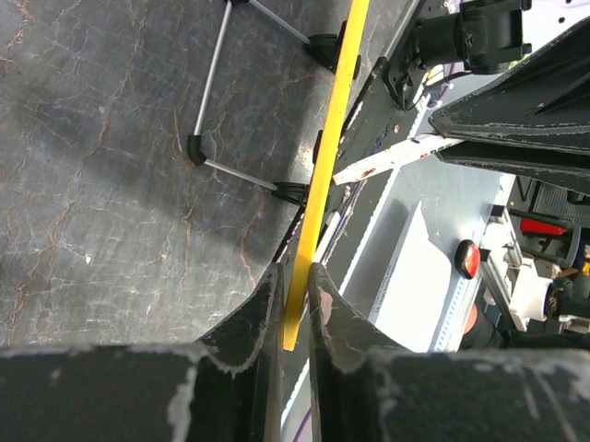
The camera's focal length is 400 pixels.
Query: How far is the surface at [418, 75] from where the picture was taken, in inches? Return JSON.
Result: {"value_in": 22.1}
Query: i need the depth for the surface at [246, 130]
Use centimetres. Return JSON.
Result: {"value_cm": 37.0}
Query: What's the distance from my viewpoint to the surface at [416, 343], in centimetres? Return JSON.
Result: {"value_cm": 61.2}
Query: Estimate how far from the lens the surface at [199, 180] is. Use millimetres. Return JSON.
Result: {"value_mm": 342}
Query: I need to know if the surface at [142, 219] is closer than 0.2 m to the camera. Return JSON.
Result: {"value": false}
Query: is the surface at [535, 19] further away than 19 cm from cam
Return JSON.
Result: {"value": true}
